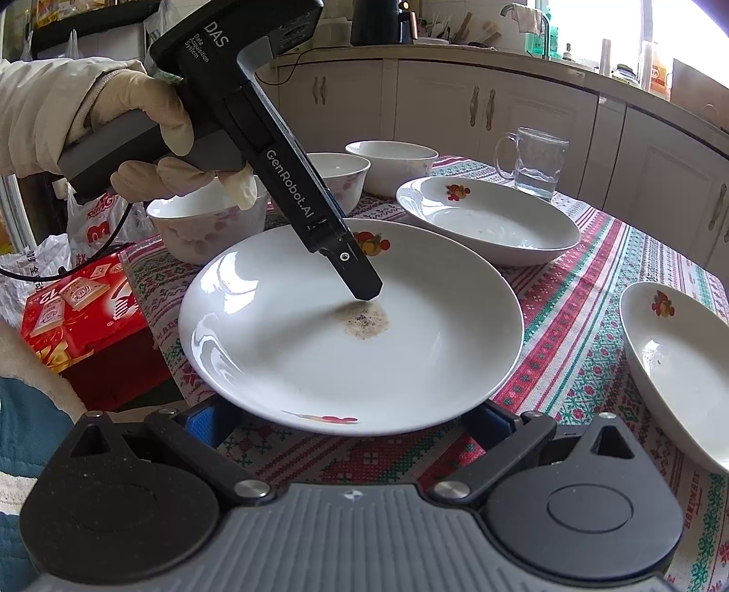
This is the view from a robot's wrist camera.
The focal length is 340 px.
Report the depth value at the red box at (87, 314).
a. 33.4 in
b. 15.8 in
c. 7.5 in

b

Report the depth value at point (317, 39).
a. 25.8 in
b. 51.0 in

b

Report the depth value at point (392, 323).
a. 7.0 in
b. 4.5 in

a

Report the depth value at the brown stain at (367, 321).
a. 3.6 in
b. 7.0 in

b

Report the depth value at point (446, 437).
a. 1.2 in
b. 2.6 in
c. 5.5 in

c

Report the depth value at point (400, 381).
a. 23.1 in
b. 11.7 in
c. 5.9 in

c

